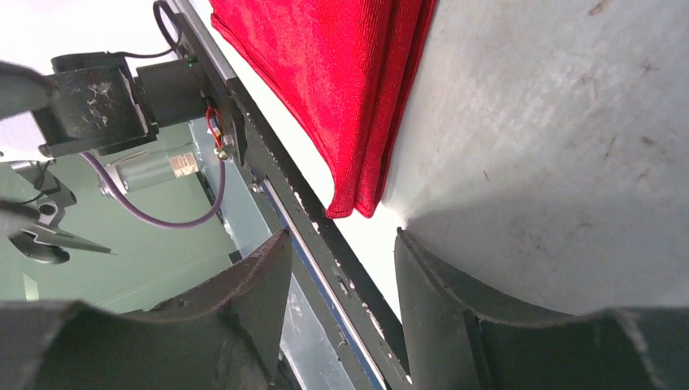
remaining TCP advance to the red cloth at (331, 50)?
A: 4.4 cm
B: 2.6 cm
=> A
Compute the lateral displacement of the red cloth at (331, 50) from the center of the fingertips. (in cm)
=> 0.4 cm left
